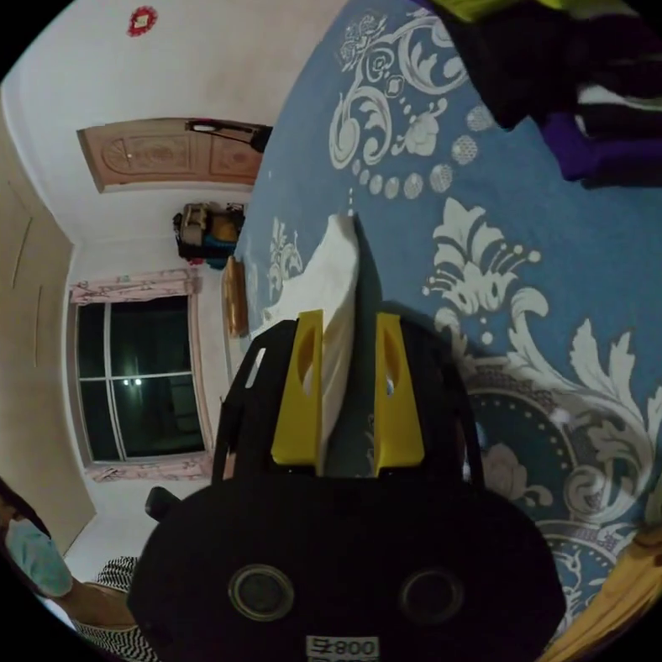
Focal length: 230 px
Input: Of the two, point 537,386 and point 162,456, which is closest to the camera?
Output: point 537,386
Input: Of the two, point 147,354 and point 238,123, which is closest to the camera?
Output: point 238,123
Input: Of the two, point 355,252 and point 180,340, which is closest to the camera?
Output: point 355,252
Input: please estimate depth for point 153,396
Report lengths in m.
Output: 4.05m
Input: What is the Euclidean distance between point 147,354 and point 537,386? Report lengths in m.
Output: 5.63m
